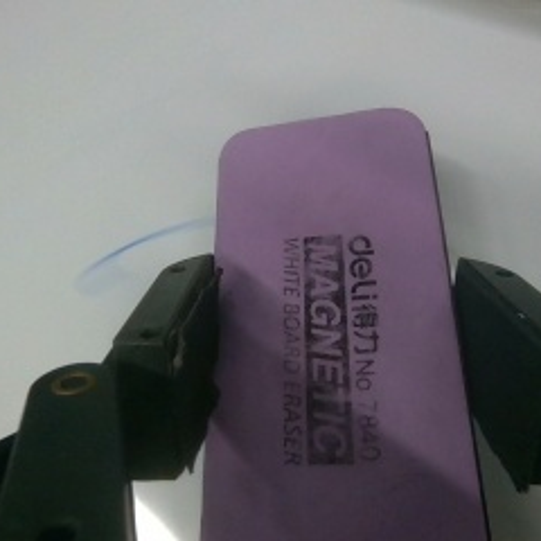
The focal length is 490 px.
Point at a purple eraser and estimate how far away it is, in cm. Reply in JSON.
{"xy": [341, 463], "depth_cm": 7.8}
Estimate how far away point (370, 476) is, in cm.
7.7
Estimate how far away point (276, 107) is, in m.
0.160
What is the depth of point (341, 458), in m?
0.078
